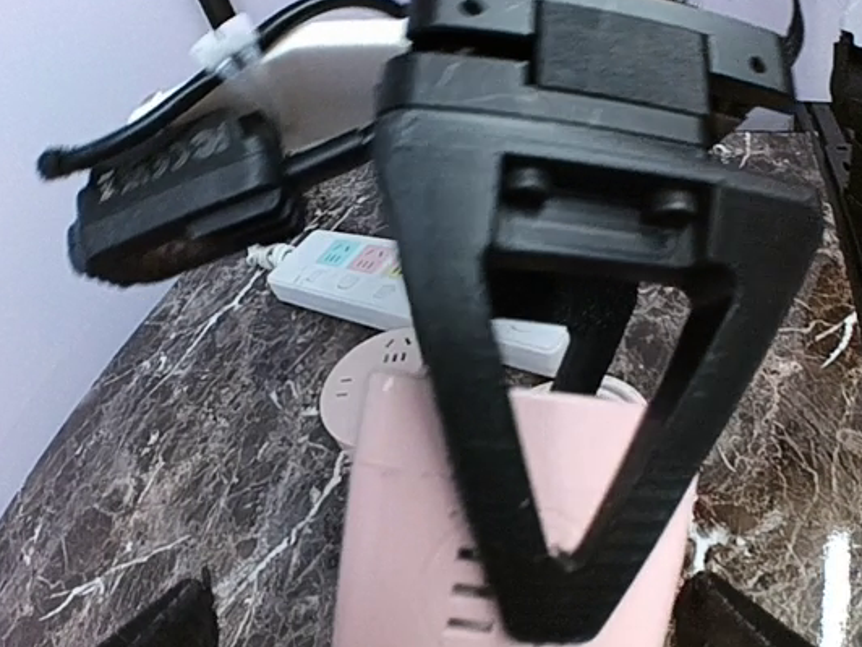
**If this image were projected onto a thin translucent screen, which side of the marble at pixel <196, 458> would the power strip at pixel <341, 274> seem to be on, right or left, to someone standing beside the projector? Return JSON.**
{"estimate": "right"}

**If the power strip at pixel <341, 274> and the marble at pixel <196, 458> got mixed up and traded places, where would the marble at pixel <196, 458> sit relative to the power strip at pixel <341, 274> afterward, right or left? Return JSON.**
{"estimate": "right"}

**Turn the image a quarter turn counterclockwise. Which of the power strip at pixel <341, 274> or the marble at pixel <196, 458> would then be further right? Return JSON.**
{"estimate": "the marble"}

**Sorting by position in the frame with the highest in the image listed first, which of the marble at pixel <196, 458> or the power strip at pixel <341, 274> comes first? Return JSON.**
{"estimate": "the power strip"}

